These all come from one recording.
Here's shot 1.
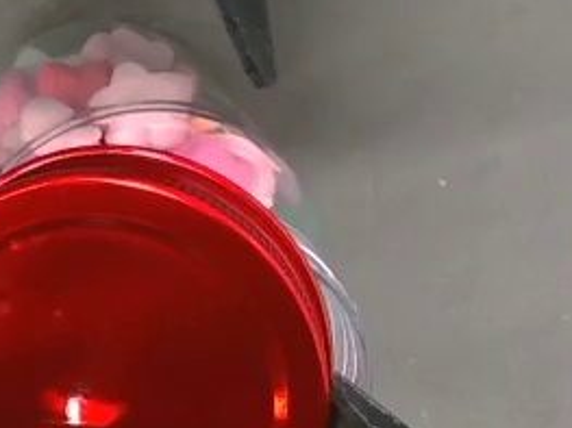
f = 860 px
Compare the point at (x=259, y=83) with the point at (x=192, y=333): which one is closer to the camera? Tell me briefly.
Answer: The point at (x=192, y=333).
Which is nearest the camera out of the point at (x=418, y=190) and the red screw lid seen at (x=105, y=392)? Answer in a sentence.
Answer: The red screw lid seen at (x=105, y=392) is closer to the camera.
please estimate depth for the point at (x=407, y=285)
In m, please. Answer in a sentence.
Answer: The depth is 0.270 m.
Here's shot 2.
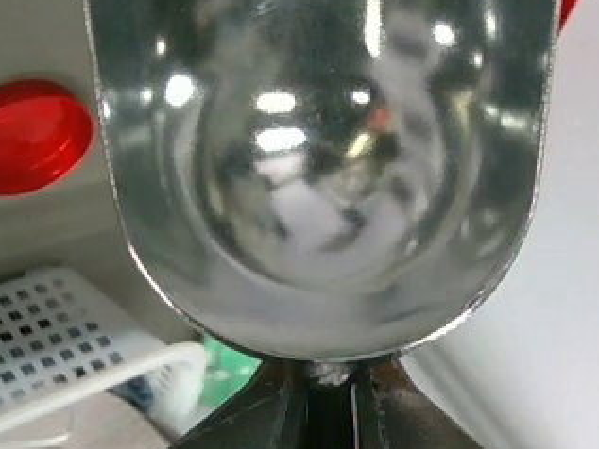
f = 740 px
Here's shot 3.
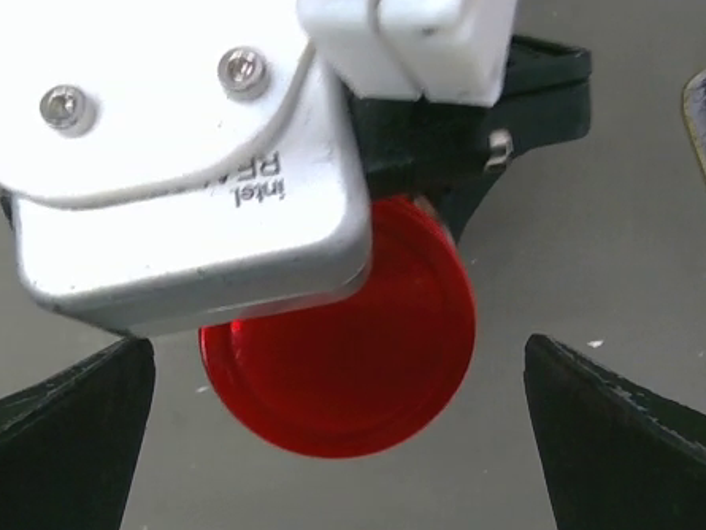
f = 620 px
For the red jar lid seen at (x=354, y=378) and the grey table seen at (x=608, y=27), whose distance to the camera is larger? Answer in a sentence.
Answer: The grey table is the farther one.
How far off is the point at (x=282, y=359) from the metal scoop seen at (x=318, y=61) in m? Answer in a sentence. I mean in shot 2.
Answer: That's roughly 0.044 m.
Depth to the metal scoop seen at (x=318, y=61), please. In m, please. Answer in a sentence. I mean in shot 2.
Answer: It's 0.101 m away.
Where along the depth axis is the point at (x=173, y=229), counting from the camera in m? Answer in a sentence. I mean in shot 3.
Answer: The depth is 0.068 m.
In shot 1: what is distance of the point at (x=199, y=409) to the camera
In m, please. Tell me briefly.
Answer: Somewhere near 0.115 m.
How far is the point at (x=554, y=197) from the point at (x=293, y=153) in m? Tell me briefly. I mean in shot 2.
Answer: Approximately 0.627 m.
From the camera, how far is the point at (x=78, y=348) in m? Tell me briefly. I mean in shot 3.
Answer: Estimated at 0.270 m.
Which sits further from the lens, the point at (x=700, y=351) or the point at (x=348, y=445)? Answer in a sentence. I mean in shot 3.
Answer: My answer is the point at (x=700, y=351).
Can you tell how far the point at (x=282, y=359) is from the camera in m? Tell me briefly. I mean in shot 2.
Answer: Maybe 0.113 m.
